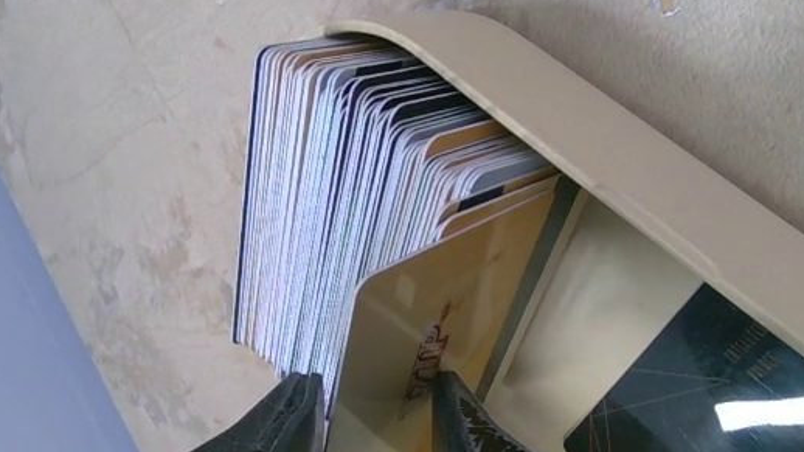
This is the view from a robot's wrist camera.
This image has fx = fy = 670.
Would the black VIP card near 724,432 be left of centre in a horizontally flipped copy of this image?
yes
In a left-to-right mirrored copy of this picture, which half holds the black VIP card near 724,432: right or left?
left
